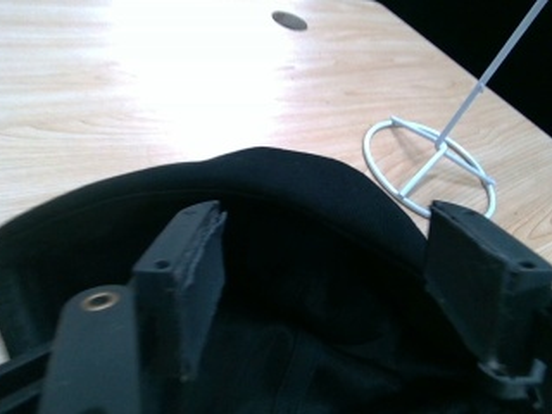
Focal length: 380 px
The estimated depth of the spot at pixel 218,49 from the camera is 387 mm.
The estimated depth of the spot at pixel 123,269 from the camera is 162 mm.
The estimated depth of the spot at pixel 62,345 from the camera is 56 mm.
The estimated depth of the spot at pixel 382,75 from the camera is 463 mm.
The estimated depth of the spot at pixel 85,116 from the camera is 272 mm.
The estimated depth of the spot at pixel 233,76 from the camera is 361 mm.
